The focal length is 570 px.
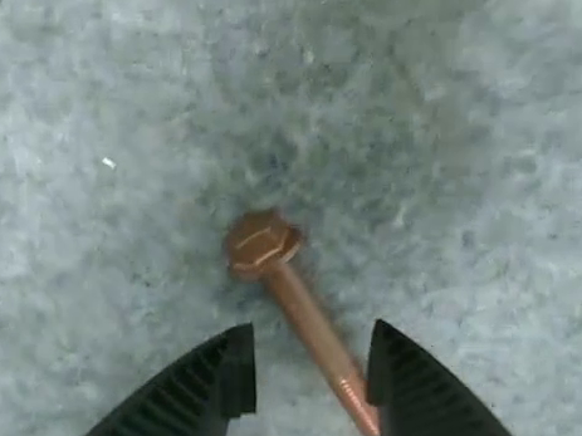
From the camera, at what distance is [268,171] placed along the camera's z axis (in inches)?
5.75

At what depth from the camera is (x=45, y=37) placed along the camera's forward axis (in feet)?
0.436

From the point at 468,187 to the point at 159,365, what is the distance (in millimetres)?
96

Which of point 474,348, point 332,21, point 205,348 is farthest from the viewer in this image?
point 474,348

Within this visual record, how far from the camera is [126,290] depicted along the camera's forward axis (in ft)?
0.476

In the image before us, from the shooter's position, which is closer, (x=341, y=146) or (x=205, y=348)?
(x=205, y=348)

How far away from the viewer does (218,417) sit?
107mm

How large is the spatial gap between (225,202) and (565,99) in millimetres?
96

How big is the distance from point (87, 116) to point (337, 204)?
6.6 centimetres

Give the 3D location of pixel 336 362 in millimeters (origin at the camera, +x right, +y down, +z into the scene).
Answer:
(12, 38, 148)

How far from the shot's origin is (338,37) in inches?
5.67

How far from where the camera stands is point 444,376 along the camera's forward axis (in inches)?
4.20

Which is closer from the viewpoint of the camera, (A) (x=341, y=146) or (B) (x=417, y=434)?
(B) (x=417, y=434)

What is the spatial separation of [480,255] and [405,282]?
0.023 meters

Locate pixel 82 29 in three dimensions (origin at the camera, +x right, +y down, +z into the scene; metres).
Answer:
(-0.048, -0.044, 0.134)

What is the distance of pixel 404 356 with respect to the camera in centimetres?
11.5

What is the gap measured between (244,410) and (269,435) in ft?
0.157

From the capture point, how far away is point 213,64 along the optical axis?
14.0cm

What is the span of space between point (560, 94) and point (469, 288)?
5.8cm

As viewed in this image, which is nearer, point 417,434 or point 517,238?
point 417,434

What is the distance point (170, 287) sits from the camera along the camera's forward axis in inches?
5.79

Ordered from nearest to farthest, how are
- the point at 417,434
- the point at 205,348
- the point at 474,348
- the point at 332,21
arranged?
the point at 417,434, the point at 205,348, the point at 332,21, the point at 474,348

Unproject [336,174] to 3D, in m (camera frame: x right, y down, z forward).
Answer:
(0.012, -0.011, 0.149)
